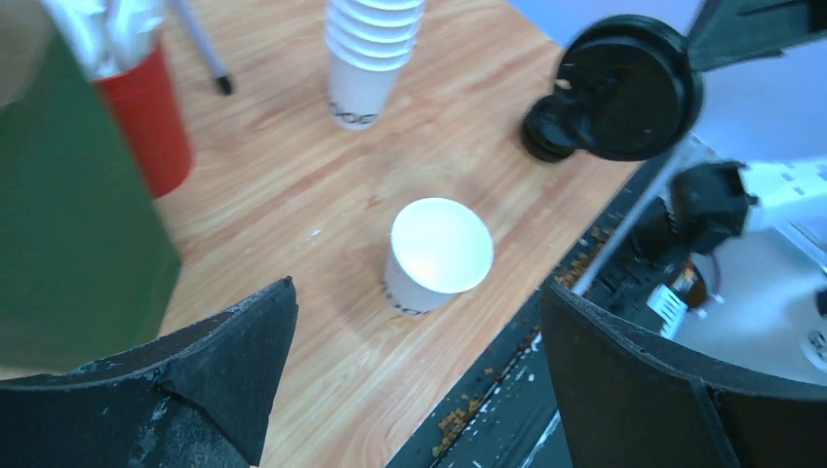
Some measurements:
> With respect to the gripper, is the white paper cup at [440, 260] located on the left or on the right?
Right.
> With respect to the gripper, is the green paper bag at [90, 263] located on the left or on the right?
Left.
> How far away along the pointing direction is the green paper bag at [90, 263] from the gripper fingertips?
Approximately 52 millimetres.
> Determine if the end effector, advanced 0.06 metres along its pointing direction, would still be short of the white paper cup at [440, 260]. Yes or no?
Yes.
